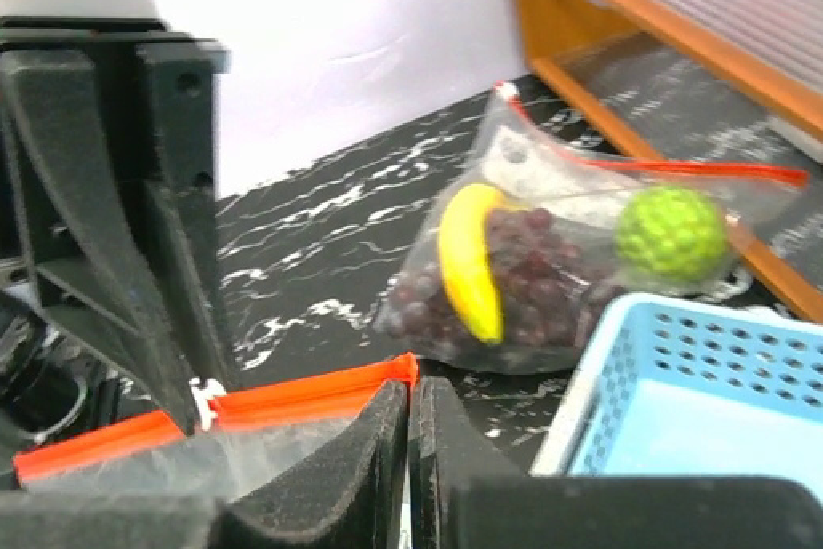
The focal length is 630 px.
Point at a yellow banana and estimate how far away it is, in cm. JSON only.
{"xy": [468, 279], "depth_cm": 43.8}
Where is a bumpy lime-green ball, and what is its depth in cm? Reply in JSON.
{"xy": [671, 234], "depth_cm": 42.9}
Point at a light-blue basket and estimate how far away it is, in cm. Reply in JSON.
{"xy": [686, 389], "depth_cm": 41.8}
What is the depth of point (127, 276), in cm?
19.7
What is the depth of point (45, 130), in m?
0.176
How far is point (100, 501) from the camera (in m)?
0.034
